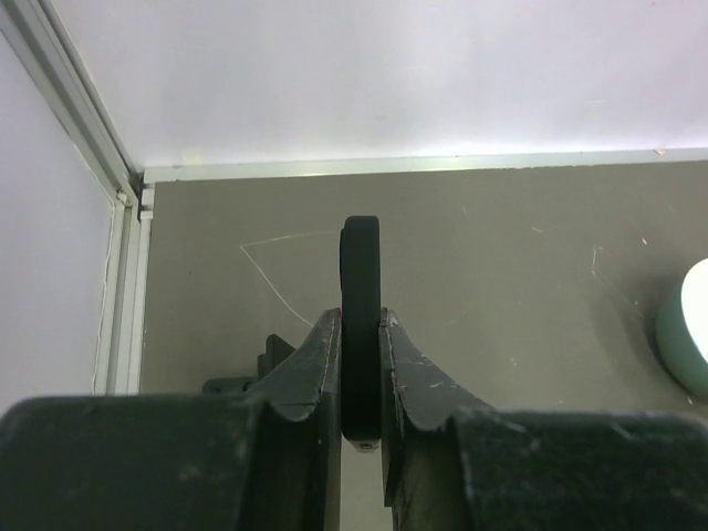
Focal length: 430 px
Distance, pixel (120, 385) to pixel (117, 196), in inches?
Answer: I'd say 8.5 inches.
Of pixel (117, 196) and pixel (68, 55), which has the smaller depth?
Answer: Pixel (68, 55), it seems.
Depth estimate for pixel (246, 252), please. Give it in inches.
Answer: Somewhere near 17.6 inches.
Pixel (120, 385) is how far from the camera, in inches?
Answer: 15.7 inches or so.
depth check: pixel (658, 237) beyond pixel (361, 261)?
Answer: Yes
